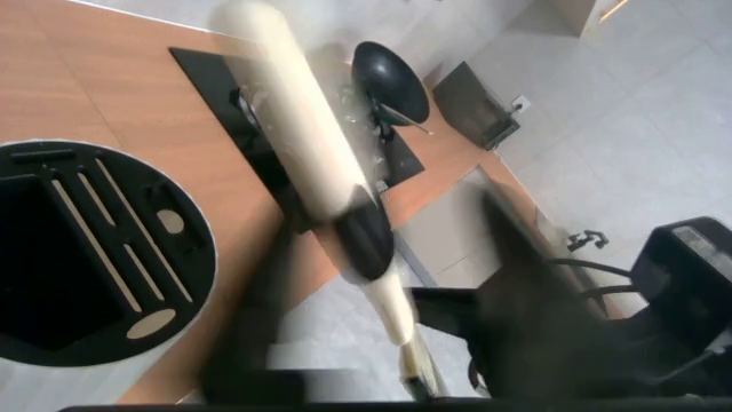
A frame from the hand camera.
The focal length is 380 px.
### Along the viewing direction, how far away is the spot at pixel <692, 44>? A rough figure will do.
148 cm.

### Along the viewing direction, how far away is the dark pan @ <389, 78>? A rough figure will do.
102 cm.

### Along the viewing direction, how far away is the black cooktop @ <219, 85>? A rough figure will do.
68 cm.

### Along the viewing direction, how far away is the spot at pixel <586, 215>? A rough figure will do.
177 cm.

